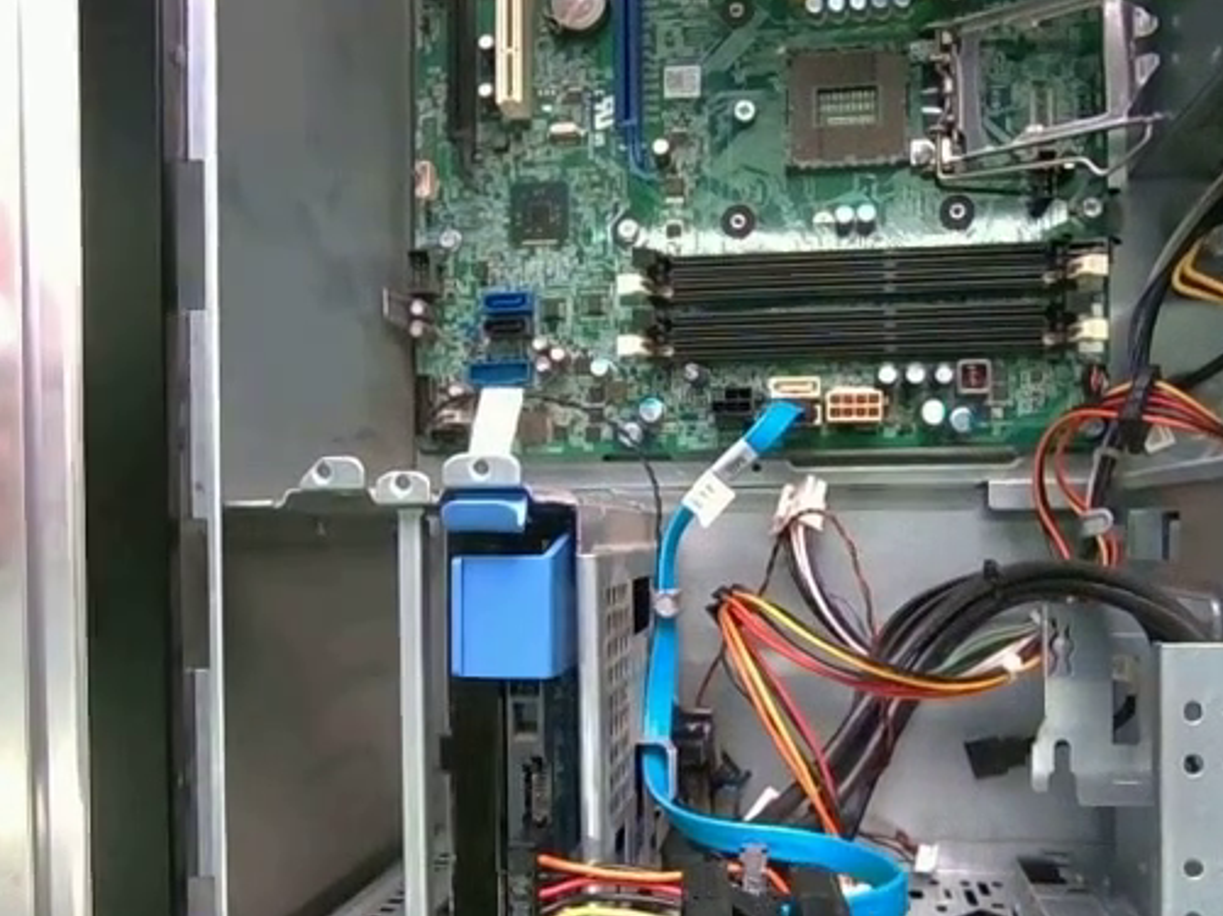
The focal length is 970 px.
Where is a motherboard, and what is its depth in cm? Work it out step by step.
Position in the image: (733, 172)
Opposite edges: (416, 195), (1109, 195)
Size in pixels = 1109 - 416 = 693 px
Actual size ≈ 24.4 cm
Distance = focal length × actual size / size in pixels = 970 × 24.4 / 693 = 34.2 cm
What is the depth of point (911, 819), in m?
0.350
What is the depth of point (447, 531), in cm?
21.2
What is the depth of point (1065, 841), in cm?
34.2
